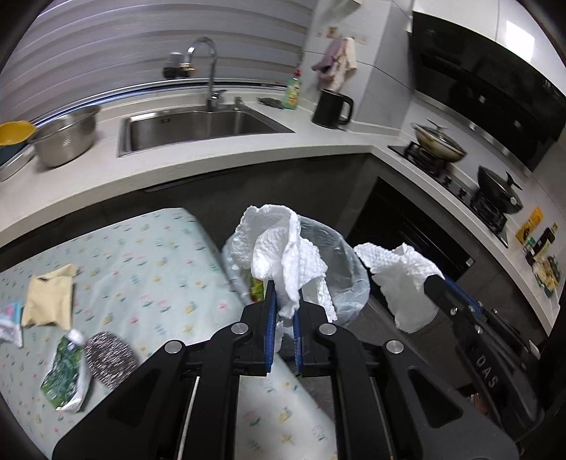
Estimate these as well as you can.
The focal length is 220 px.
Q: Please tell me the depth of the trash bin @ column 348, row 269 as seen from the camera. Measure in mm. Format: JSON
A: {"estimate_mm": 419}
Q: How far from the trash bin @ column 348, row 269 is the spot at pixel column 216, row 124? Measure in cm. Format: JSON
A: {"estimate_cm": 80}
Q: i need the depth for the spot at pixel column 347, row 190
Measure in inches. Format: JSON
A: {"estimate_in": 40}
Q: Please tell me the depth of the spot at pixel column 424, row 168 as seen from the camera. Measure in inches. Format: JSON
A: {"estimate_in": 33}
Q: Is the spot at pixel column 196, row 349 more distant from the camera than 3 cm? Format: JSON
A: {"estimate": true}
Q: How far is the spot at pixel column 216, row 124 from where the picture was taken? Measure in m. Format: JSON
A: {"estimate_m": 0.84}
